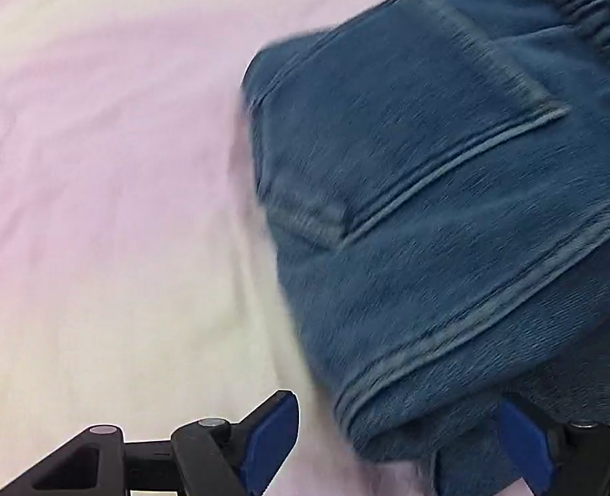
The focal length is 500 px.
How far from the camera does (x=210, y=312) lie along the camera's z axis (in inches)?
9.01

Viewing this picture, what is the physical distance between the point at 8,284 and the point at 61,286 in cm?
4.2

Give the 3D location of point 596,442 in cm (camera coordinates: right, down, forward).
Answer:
(5.5, 3.8, 7.8)

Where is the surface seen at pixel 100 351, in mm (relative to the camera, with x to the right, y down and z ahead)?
(-101, 47, 223)

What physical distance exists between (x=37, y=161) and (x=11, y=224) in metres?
0.053

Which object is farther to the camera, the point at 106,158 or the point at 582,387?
the point at 106,158

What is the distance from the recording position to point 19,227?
0.275 m

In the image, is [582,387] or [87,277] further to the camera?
[87,277]

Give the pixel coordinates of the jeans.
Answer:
(461, 209)

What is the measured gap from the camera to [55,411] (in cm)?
20.8

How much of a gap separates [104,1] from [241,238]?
1.200ft

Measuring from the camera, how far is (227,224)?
257 mm

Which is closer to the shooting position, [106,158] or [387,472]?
[387,472]

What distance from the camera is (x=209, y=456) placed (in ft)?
0.287

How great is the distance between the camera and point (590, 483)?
0.066 meters

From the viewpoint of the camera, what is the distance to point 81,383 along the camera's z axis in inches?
8.45

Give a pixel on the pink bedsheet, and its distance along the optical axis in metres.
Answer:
(59, 136), 0.319 metres

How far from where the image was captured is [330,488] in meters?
0.188

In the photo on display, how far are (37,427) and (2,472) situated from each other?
0.033 metres
